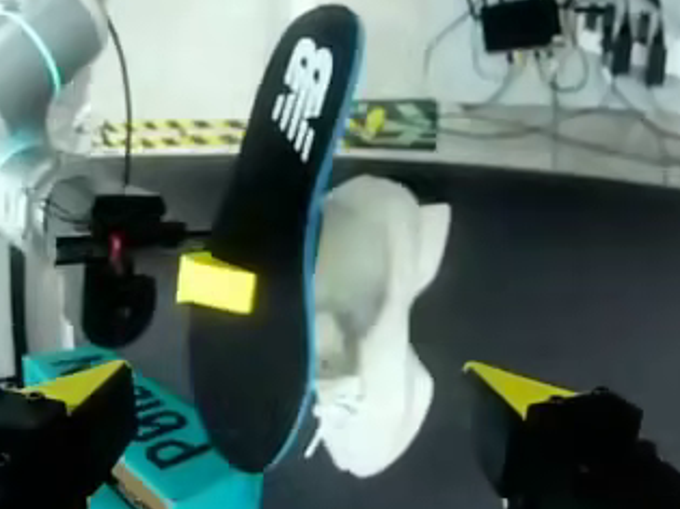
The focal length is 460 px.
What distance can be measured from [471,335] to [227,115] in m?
1.416

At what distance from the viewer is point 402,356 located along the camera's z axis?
0.380m

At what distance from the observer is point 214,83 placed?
1619 millimetres

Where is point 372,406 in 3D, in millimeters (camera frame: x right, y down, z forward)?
(29, 130, 375)

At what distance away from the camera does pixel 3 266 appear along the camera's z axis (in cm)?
248.0

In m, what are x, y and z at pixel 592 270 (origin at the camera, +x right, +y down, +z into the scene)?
(0.217, 0.019, 0.350)

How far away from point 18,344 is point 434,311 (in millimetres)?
3307

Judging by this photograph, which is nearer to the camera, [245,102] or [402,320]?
[402,320]

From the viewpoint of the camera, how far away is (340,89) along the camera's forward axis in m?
0.198

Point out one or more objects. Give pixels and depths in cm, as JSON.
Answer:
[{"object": "insole", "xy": [281, 210], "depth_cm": 22.1}, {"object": "white shoe", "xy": [385, 318], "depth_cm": 34.9}]

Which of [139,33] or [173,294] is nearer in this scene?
[173,294]

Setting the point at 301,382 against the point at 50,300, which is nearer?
the point at 301,382

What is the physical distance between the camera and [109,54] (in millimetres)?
2012

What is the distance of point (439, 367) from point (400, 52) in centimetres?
103.8

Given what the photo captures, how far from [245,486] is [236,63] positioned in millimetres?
1468

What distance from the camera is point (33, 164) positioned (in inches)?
11.94

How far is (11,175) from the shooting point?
0.302 meters

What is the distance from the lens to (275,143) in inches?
8.74
